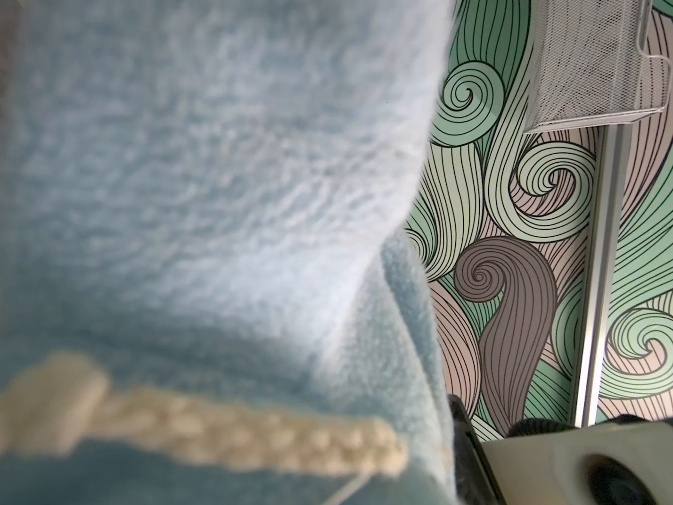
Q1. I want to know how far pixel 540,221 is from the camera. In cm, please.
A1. 65.3 cm.

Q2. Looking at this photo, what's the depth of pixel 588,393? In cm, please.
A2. 62.8 cm.

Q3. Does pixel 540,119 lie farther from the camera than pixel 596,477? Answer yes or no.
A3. Yes.

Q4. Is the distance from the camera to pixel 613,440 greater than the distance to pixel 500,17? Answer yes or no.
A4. No.

